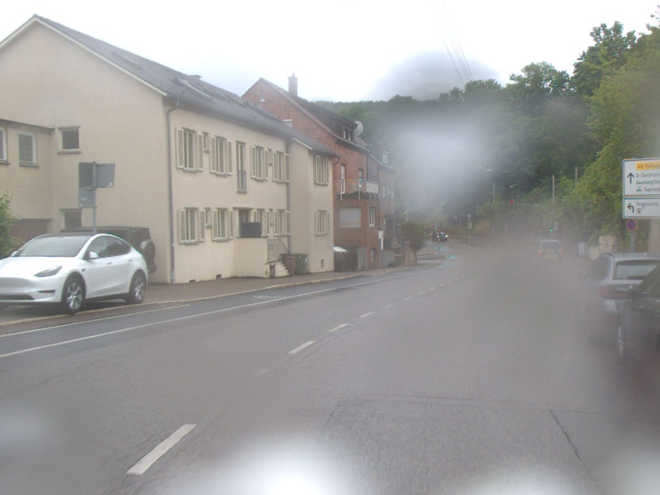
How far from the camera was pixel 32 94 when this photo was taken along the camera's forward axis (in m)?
28.8

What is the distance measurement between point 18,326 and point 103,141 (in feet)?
51.3

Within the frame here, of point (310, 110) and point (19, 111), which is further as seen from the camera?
point (310, 110)

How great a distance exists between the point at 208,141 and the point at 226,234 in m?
4.04

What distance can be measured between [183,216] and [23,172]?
5.60 metres

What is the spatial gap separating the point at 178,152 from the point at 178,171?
65 centimetres

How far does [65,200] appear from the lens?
28.7 m

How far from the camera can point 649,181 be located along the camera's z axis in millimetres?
25649

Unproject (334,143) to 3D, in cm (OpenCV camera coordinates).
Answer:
(33, -664, 5102)

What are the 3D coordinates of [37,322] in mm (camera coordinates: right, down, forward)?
(-5304, 1305, 14117)

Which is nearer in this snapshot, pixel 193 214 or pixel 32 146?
pixel 32 146

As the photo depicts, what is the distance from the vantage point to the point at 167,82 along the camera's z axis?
2762cm

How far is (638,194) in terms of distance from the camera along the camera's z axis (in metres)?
26.0

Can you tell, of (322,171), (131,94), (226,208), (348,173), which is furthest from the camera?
(348,173)

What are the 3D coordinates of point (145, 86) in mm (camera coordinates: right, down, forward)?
(-6568, -5471, 27689)

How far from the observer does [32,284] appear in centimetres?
1505

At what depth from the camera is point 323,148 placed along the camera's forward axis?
42.5 m

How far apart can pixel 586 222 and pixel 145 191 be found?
57.9 m

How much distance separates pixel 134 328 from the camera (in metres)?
13.5

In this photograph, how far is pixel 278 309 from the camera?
17.7 meters

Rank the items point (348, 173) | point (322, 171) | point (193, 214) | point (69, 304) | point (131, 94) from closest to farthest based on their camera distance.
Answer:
point (69, 304) → point (131, 94) → point (193, 214) → point (322, 171) → point (348, 173)

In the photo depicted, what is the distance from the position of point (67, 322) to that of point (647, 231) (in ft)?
90.9

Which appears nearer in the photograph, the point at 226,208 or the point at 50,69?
the point at 50,69
